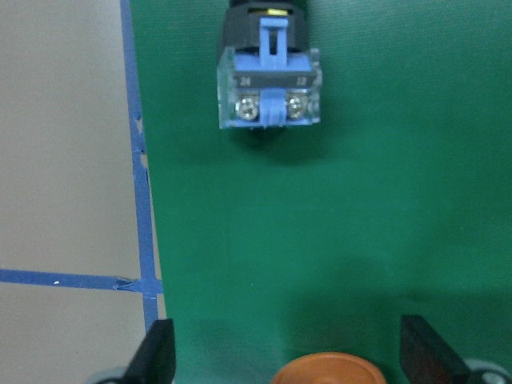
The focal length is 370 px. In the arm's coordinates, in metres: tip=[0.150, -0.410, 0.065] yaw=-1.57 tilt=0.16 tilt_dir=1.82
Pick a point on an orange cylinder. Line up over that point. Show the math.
Orange cylinder: pixel (323, 370)
Spot straight below the gripper: (286, 323)
Error right in the image ≈ 0.017 m
Error up in the image ≈ -0.019 m
Image right, in the arm's axes = (cos(yaw), sin(yaw)) = (cos(-1.57), sin(-1.57)) = (0.001, -1.000)
Image up, in the arm's axes = (-sin(yaw), cos(yaw)) = (1.000, 0.001)
Move = error right × image right + error up × image up = 0.017 × (0.001, -1.000) + (-0.019) × (1.000, 0.001) = (-0.019, -0.017) m
Goal = tip + move = (0.150, -0.410) + (-0.019, -0.017) = (0.131, -0.427) m
Length of the move = √((-0.019)² + (-0.017)²) = 0.025 m
Lined up to begin with (within 0.02 m)? 0.025 ≥ 0.02, so no
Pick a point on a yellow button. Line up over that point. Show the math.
Yellow button: pixel (269, 77)
Spot straight below the gripper: (286, 323)
Error right in the image ≈ -0.003 m
Error up in the image ≈ 0.103 m
Image right, in the arm's axes = (cos(yaw), sin(yaw)) = (cos(-1.57), sin(-1.57)) = (0.001, -1.000)
Image up, in the arm's axes = (-sin(yaw), cos(yaw)) = (1.000, 0.001)
Move = error right × image right + error up × image up = -0.003 × (0.001, -1.000) + 0.103 × (1.000, 0.001) = (0.103, 0.003) m
Goal = tip + move = (0.150, -0.410) + (0.103, 0.003) = (0.253, -0.407) m
Length of the move = √(0.103² + 0.003²) = 0.103 m
Lined up to begin with (within 0.02 m)? 0.103 ≥ 0.02, so no
